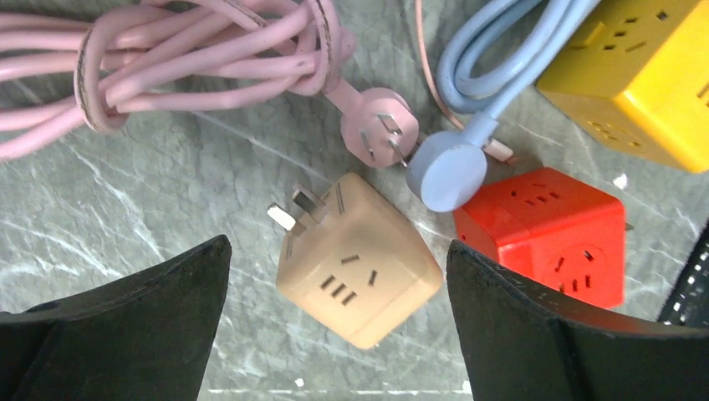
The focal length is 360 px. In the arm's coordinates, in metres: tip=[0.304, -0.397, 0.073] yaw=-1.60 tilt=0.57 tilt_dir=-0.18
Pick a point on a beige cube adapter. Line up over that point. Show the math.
Beige cube adapter: at (360, 276)
Going straight down, the gripper lands at: (338, 245)
Offset right in the picture ≈ 0.009 m
Offset up in the picture ≈ -0.015 m
Picture right, in the arm's axes = (cos(yaw), sin(yaw)) = (cos(-1.60), sin(-1.60)) = (-0.029, -1.000)
Picture up, in the arm's axes = (-sin(yaw), cos(yaw)) = (1.000, -0.029)
Move = offset right · picture right + offset up · picture up = 0.009 · (-0.029, -1.000) + (-0.015) · (1.000, -0.029) = (-0.015, -0.009) m
Target = tip + move = (0.304, -0.397) + (-0.015, -0.009) = (0.289, -0.406) m
Distance to move = √((-0.015)² + (-0.009)²) = 0.017 m
Lined up to begin with (within 0.02 m)? 0.017 < 0.02, so yes
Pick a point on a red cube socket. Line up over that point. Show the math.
Red cube socket: at (543, 223)
Going straight down, the gripper lands at: (338, 245)
Offset right in the picture ≈ 0.089 m
Offset up in the picture ≈ 0.007 m
Picture right, in the arm's axes = (cos(yaw), sin(yaw)) = (cos(-1.60), sin(-1.60)) = (-0.029, -1.000)
Picture up, in the arm's axes = (-sin(yaw), cos(yaw)) = (1.000, -0.029)
Move = offset right · picture right + offset up · picture up = 0.089 · (-0.029, -1.000) + 0.007 · (1.000, -0.029) = (0.004, -0.089) m
Target = tip + move = (0.304, -0.397) + (0.004, -0.089) = (0.308, -0.486) m
Distance to move = √(0.004² + (-0.089)²) = 0.089 m
Lined up to begin with (within 0.02 m)? 0.089 ≥ 0.02, so no
